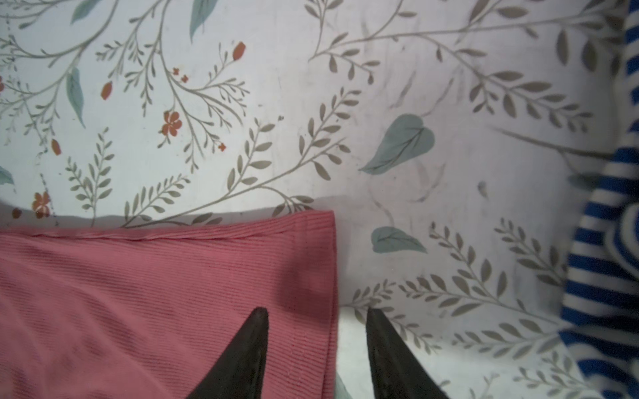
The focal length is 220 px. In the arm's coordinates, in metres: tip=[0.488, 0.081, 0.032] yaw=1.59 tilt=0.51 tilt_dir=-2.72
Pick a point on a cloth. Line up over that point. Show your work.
Cloth: at (138, 293)
Spot straight below the gripper: (319, 310)
Gap right in the image ≈ -0.102 m
Gap up in the image ≈ 0.000 m
Image right, in the arm's axes = (cos(yaw), sin(yaw)) = (cos(1.59), sin(1.59)) = (-0.019, 1.000)
Image up, in the arm's axes = (-sin(yaw), cos(yaw)) = (-1.000, -0.019)
Move = gap right × image right + gap up × image up = -0.102 × (-0.019, 1.000) + 0.000 × (-1.000, -0.019) = (0.002, -0.102) m
New position = tip + move = (0.488, 0.081) + (0.002, -0.102) = (0.490, -0.021) m
Length of the move = √(0.002² + (-0.102)²) = 0.102 m
Already lined up (within 0.02 m)? 0.102 ≥ 0.02, so no
